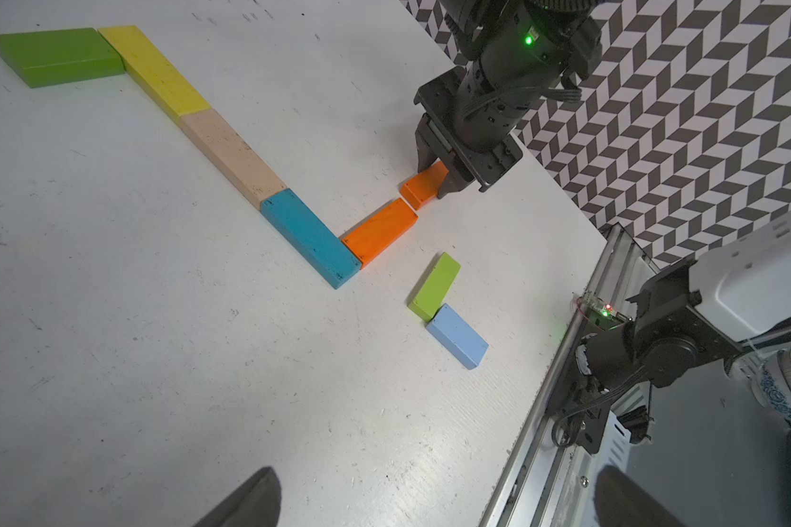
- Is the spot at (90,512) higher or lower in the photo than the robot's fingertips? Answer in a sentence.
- In the photo, the spot at (90,512) appears lower than the robot's fingertips.
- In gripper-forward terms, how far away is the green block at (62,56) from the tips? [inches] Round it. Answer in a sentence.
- Depth-wise, along the approach, the green block at (62,56) lies in front of the fingers by 9 in.
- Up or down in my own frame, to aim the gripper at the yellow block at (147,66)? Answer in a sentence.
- In the gripper's frame, pointing straight at the yellow block at (147,66) requires the gripper to move up.
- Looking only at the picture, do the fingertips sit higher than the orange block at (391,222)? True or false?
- False.
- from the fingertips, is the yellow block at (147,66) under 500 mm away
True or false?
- True
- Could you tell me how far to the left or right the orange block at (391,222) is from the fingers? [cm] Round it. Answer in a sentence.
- Relative to the jaws, the side-to-side position of the orange block at (391,222) is 3 cm to the left.
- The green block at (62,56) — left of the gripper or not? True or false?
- True
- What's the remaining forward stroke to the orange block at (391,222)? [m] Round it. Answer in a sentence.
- To be level with the orange block at (391,222), the gripper must still advance 0.26 m.
